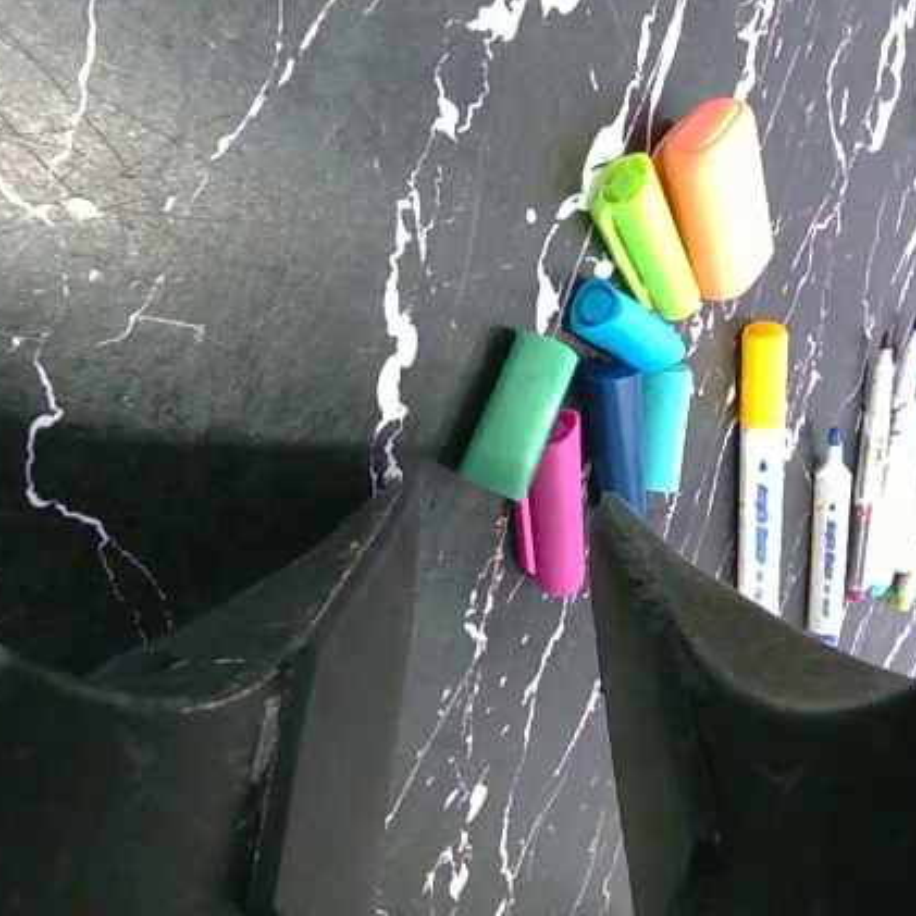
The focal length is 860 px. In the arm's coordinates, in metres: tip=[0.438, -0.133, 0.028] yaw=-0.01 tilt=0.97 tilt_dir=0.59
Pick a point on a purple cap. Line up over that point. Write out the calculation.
Purple cap: pixel (551, 512)
Spot straight below the gripper: (460, 492)
Gap right in the picture ≈ 0.023 m
Gap up in the picture ≈ -0.013 m
Picture right, in the arm's axes = (cos(yaw), sin(yaw)) = (cos(-0.01), sin(-0.01)) = (1.000, -0.010)
Picture up, in the arm's axes = (-sin(yaw), cos(yaw)) = (0.010, 1.000)
Move = gap right · picture right + gap up · picture up = 0.023 · (1.000, -0.010) + (-0.013) · (0.010, 1.000) = (0.023, -0.013) m
Target = tip + move = (0.438, -0.133) + (0.023, -0.013) = (0.461, -0.146) m
Distance to move = √(0.023² + (-0.013)²) = 0.026 m
Already lined up (within 0.02 m)? 0.026 ≥ 0.02, so no
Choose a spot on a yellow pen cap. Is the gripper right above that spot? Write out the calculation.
Yellow pen cap: pixel (764, 338)
Spot straight below the gripper: (460, 492)
Gap right in the picture ≈ 0.118 m
Gap up in the picture ≈ 0.001 m
Picture right, in the arm's axes = (cos(yaw), sin(yaw)) = (cos(-0.01), sin(-0.01)) = (1.000, -0.010)
Picture up, in the arm's axes = (-sin(yaw), cos(yaw)) = (0.010, 1.000)
Move = gap right · picture right + gap up · picture up = 0.118 · (1.000, -0.010) + 0.001 · (0.010, 1.000) = (0.118, 0.000) m
Target = tip + move = (0.438, -0.133) + (0.118, 0.000) = (0.556, -0.133) m
Distance to move = √(0.118² + 0.000²) = 0.118 m
Lined up (within 0.02 m)? 0.118 ≥ 0.02, so no
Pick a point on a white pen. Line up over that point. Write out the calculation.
White pen: pixel (888, 545)
Spot straight below the gripper: (460, 492)
Gap right in the picture ≈ 0.286 m
Gap up in the picture ≈ -0.144 m
Picture right, in the arm's axes = (cos(yaw), sin(yaw)) = (cos(-0.01), sin(-0.01)) = (1.000, -0.010)
Picture up, in the arm's axes = (-sin(yaw), cos(yaw)) = (0.010, 1.000)
Move = gap right · picture right + gap up · picture up = 0.286 · (1.000, -0.010) + (-0.144) · (0.010, 1.000) = (0.285, -0.147) m
Target = tip + move = (0.438, -0.133) + (0.285, -0.147) = (0.723, -0.280) m
Distance to move = √(0.285² + (-0.147)²) = 0.321 m
Already lined up (within 0.02 m)? 0.321 ≥ 0.02, so no
